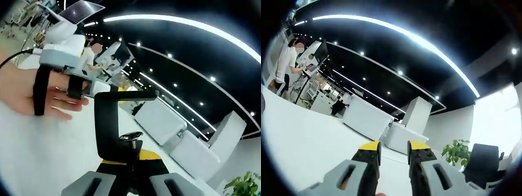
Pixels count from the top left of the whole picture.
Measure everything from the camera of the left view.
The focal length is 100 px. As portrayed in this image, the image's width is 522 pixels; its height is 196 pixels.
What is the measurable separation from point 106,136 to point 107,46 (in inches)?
211.20

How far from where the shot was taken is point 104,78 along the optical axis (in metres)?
2.140

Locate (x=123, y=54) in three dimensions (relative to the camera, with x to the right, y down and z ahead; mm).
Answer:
(-149, -917, 1948)

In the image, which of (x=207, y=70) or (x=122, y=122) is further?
(x=207, y=70)

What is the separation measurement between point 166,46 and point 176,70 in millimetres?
1107

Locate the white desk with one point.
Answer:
(35, 147)

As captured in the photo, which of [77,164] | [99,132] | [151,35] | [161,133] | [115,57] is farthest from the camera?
[151,35]

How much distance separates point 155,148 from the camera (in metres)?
0.556

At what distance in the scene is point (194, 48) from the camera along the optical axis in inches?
79.60

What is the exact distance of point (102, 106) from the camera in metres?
0.083

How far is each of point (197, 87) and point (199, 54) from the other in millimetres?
1525

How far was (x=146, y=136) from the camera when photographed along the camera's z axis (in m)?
0.671

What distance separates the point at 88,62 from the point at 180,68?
3113 millimetres

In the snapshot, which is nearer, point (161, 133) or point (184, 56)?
point (161, 133)

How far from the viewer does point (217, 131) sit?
2.097 metres

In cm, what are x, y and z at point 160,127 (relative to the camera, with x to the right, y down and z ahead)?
(23.5, 23.6, 73.4)

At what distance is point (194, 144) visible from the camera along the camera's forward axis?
54.8cm

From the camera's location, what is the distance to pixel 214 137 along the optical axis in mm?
2028
